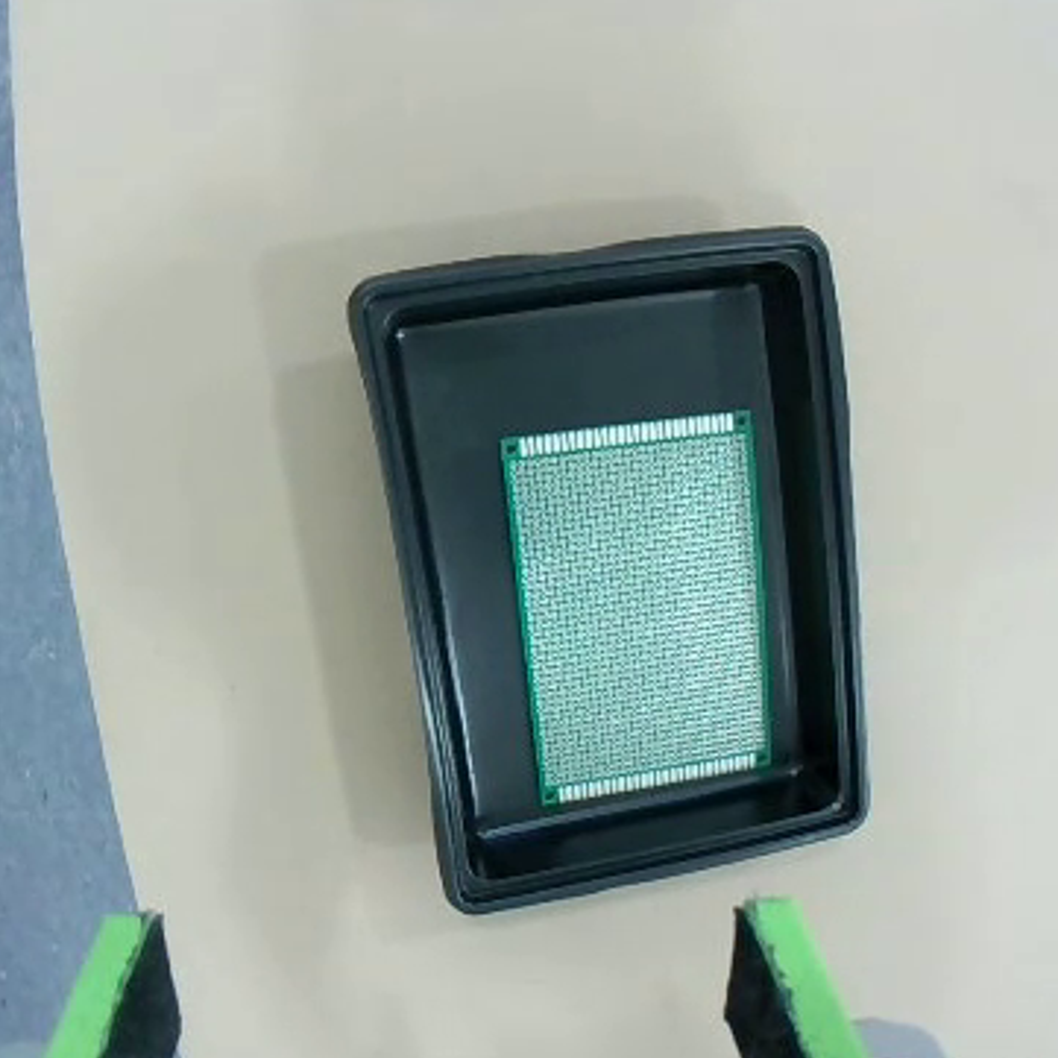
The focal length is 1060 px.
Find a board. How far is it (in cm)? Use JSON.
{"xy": [637, 613], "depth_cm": 32.7}
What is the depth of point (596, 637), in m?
0.327
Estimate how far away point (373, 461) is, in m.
0.310
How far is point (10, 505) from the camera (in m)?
1.143
